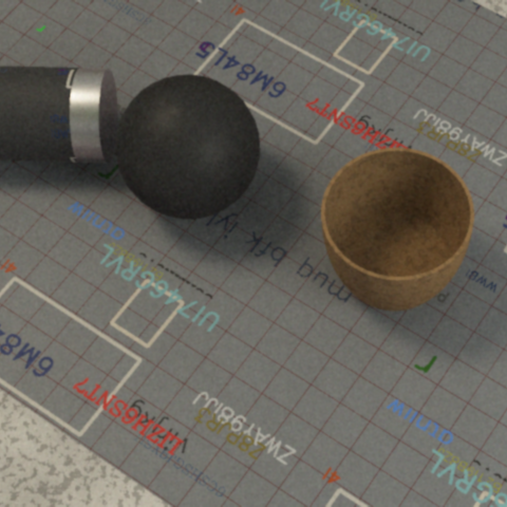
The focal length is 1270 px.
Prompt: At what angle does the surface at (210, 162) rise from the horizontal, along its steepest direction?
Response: 50°

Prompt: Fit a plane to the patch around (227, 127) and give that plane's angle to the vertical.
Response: 51°

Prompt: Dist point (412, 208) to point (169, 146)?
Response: 13 cm

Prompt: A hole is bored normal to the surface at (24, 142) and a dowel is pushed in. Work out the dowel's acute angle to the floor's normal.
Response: 70°

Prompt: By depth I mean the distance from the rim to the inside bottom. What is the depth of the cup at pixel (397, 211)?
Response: 5 cm

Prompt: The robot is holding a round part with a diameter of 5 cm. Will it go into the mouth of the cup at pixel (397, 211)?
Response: Yes

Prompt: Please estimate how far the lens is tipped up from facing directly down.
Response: 29°

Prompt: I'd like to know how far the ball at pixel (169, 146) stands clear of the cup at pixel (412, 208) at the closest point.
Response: 4 cm

